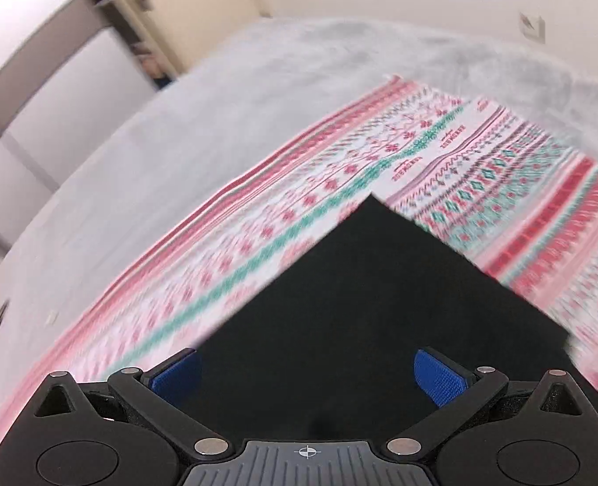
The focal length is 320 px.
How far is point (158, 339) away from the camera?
0.869 ft

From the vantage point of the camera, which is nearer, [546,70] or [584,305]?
[584,305]

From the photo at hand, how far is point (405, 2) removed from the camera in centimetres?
101.0

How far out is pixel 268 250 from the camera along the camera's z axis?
28.2cm

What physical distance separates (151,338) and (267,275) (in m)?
0.12

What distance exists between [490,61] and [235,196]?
37.8cm

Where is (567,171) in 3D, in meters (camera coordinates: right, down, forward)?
(0.228, -0.068, 0.205)

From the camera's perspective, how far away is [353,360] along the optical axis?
19.8 cm

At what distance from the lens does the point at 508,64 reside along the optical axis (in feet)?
1.03

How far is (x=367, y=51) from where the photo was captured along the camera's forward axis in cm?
47.6

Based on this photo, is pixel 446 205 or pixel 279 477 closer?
pixel 279 477

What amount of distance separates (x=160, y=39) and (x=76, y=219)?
64.49 inches

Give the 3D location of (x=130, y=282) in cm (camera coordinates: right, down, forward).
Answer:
(-19.2, 4.2, 33.4)

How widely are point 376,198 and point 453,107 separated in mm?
156

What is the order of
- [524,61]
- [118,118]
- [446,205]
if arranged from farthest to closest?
[118,118] > [524,61] > [446,205]

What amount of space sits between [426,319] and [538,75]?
1.148ft

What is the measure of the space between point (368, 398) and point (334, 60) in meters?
0.52

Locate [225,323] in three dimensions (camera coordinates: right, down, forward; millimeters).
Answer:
(-60, 65, 255)

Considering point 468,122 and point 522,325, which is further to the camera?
point 468,122

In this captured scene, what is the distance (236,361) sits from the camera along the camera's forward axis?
232mm

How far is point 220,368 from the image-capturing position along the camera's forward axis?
0.768 feet

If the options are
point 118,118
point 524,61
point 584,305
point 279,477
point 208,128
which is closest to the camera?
point 279,477

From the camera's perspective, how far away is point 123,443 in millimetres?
49
